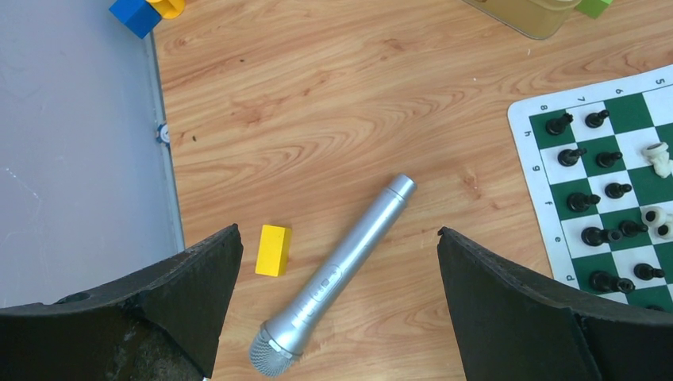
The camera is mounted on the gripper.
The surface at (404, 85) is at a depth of 38.1 centimetres.
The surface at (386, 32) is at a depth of 39.4 centimetres.
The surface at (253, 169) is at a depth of 39.2 centimetres.
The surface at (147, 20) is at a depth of 42.9 centimetres.
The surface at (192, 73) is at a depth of 42.3 centimetres.
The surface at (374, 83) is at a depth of 38.7 centimetres.
